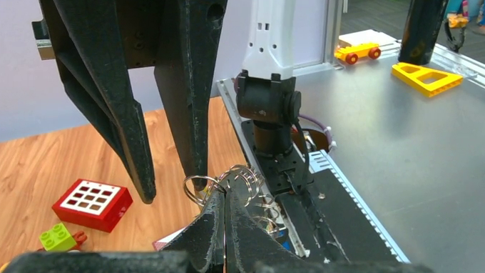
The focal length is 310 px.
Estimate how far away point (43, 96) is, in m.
0.707
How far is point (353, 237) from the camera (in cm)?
39.0
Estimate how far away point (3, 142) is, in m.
0.676
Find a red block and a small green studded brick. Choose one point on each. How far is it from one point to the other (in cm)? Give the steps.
Red block: pixel (93, 204), depth: about 44.9 cm
Small green studded brick: pixel (58, 241), depth: about 38.8 cm
Gap across the image: about 4.3 cm
Depth gap = 44.9 - 38.8 = 6.1 cm
Distance = sqrt(gap across the image^2 + depth gap^2) = sqrt(4.3^2 + 6.1^2) = 7.5 cm
